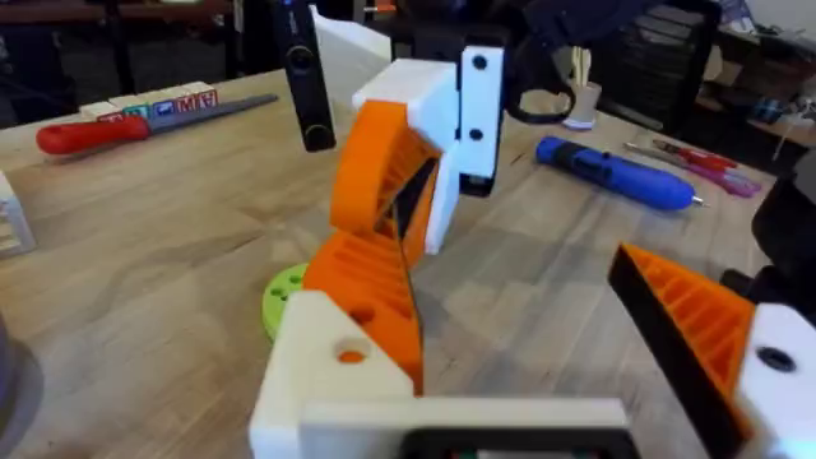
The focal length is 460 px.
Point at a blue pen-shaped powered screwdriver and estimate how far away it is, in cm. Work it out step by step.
Pixel: (644, 184)
Endpoints: (537, 148), (702, 204)
Span in pixels = sqrt((702 - 537)^2 + (204 - 148)^2) = 174 px
Physical span: about 24.6 cm
Depth = focal length * physical span / span in pixels = 460 * 24.6 / 174 = 65.0 cm
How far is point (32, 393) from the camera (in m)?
0.28
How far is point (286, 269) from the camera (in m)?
0.37
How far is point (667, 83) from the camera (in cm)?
164.0
